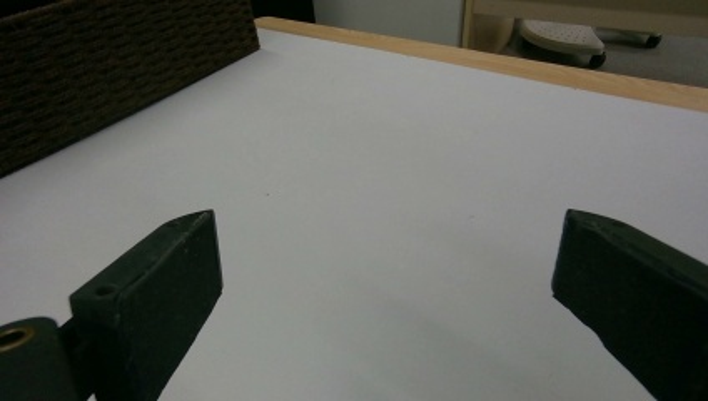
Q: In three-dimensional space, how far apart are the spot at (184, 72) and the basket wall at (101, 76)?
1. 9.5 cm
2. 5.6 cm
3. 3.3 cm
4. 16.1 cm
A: 1
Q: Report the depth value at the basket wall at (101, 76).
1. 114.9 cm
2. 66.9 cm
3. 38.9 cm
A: 3
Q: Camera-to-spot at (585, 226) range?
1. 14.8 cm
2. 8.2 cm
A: 2
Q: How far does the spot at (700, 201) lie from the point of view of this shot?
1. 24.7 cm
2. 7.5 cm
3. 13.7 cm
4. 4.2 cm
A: 1
